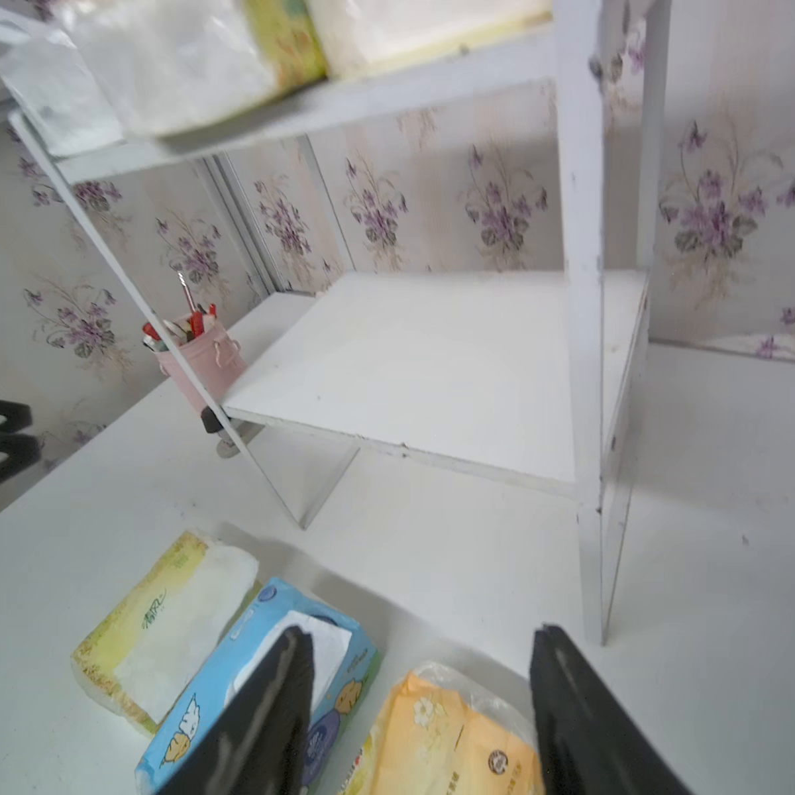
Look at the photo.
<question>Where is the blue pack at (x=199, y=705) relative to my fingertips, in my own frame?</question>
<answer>146 millimeters to the left, then 221 millimeters down, then 118 millimeters forward.</answer>
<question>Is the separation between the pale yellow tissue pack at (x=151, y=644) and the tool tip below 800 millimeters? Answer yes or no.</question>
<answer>Yes.</answer>
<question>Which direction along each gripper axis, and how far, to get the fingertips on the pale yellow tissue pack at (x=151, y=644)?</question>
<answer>212 millimeters to the left, then 237 millimeters down, then 171 millimeters forward.</answer>
